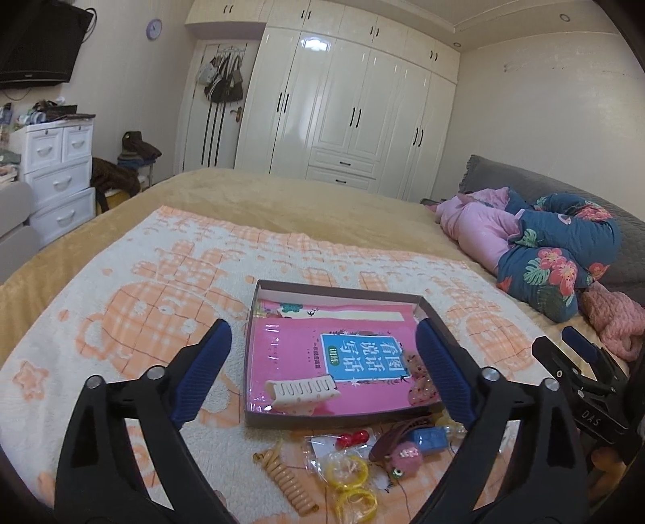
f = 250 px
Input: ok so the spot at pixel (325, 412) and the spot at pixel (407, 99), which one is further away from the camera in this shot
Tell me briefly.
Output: The spot at pixel (407, 99) is farther.
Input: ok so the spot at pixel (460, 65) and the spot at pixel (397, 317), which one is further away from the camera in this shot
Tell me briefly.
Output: The spot at pixel (460, 65) is farther.
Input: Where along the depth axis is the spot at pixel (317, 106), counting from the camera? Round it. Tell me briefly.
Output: Roughly 2.3 m.
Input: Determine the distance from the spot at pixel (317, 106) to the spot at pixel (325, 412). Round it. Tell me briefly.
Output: I get 2.7 m.
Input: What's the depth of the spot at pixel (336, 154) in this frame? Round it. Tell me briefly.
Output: The spot at pixel (336, 154) sits about 2.5 m away.
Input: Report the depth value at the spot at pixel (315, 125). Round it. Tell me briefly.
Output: That's 2.4 m.
